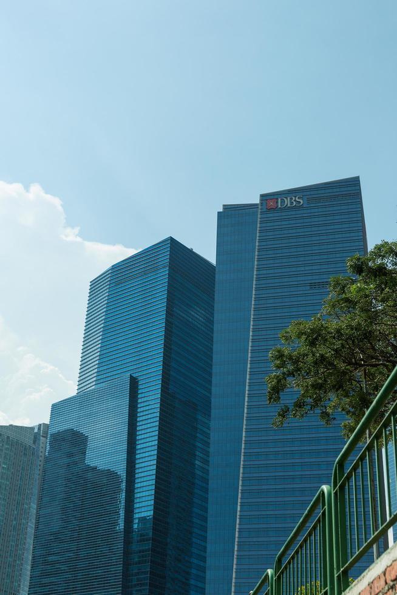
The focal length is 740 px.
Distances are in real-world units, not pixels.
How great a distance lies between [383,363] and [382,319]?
147cm

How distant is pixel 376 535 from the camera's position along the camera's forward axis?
18.7 feet

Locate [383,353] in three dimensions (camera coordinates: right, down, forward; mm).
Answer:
(4754, 1439, 19031)

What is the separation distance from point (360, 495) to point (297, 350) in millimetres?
14139

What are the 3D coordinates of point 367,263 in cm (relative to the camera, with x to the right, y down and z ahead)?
(465, -94, 2044)

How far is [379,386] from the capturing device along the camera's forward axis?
63.5 feet

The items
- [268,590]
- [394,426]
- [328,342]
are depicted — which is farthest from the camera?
[328,342]

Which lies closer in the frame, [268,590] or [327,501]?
[327,501]

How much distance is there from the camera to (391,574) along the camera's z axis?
16.5 ft

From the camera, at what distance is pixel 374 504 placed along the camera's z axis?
6.25 meters

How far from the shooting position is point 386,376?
18.6m

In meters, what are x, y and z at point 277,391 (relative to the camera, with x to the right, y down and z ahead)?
(2.24, 2.67, 21.02)

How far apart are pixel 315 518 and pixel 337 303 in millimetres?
13806

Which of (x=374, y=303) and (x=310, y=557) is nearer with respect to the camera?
(x=310, y=557)

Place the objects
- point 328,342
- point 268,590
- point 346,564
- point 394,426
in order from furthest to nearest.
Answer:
1. point 328,342
2. point 268,590
3. point 346,564
4. point 394,426

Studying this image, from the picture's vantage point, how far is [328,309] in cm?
2105

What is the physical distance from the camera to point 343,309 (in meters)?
20.6

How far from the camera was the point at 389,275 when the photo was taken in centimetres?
1966

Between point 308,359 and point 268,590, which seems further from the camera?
point 308,359

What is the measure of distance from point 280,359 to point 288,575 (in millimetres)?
12440

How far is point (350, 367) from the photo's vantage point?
773 inches

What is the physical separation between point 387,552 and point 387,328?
14.8m

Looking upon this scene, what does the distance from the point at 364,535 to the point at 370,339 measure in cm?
1358
